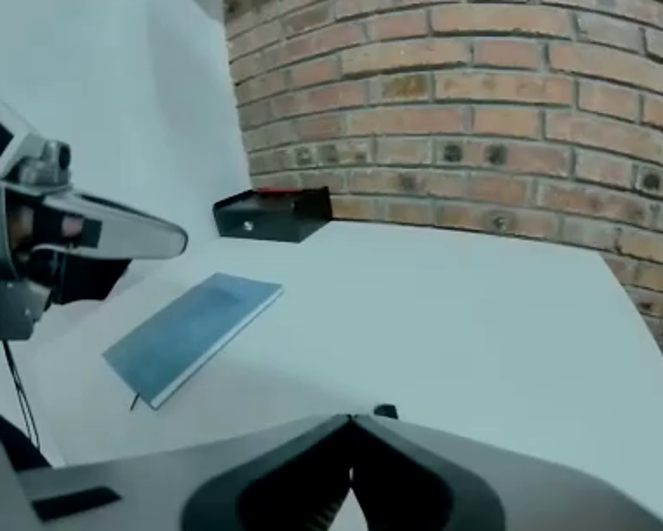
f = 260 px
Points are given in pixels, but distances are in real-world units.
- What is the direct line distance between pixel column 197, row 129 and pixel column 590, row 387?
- roughly 77.9 cm
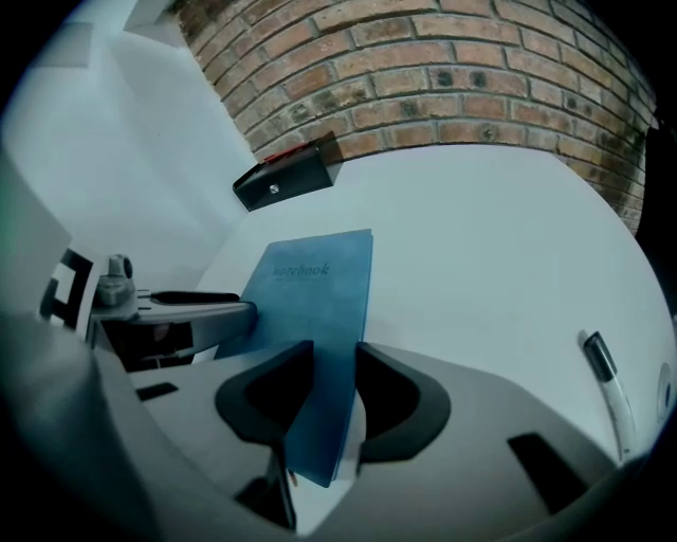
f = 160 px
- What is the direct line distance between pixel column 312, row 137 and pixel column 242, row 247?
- roughly 30.9 cm
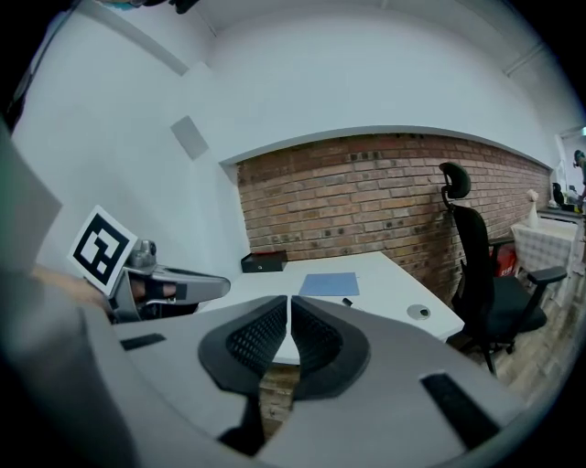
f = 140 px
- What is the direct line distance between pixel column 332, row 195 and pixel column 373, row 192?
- roughly 23.4 cm
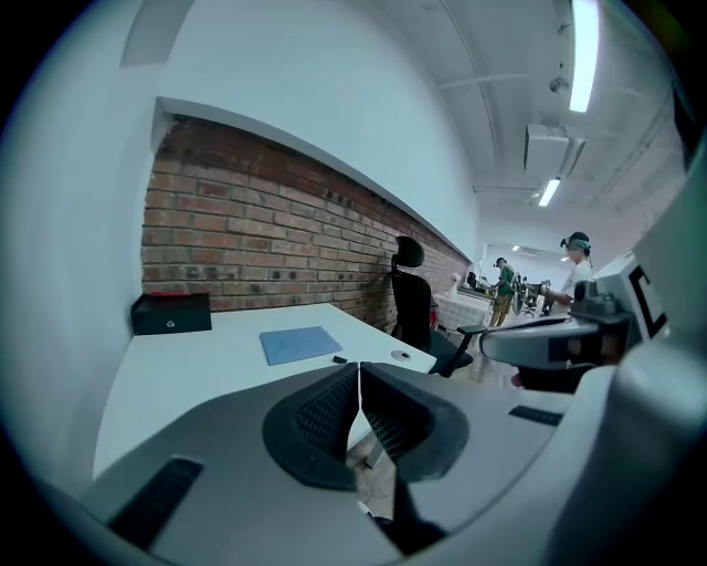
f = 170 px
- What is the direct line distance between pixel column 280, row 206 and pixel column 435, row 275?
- roughly 207.7 cm
